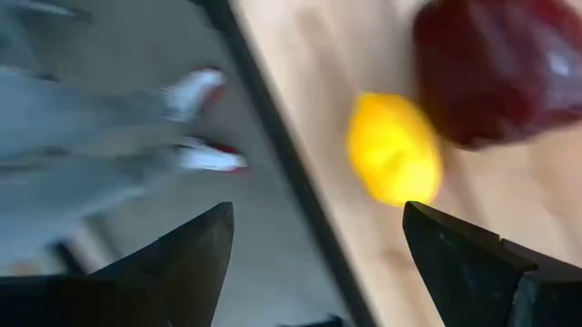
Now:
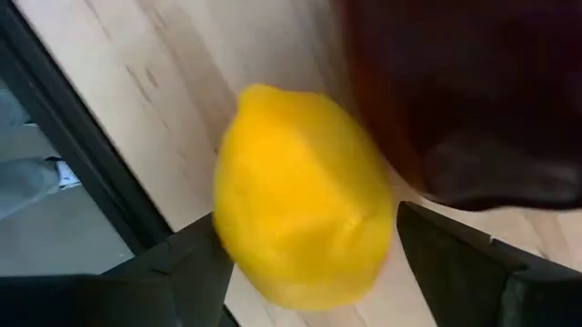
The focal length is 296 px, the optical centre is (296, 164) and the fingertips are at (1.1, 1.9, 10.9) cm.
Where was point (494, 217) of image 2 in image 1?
[495, 158]
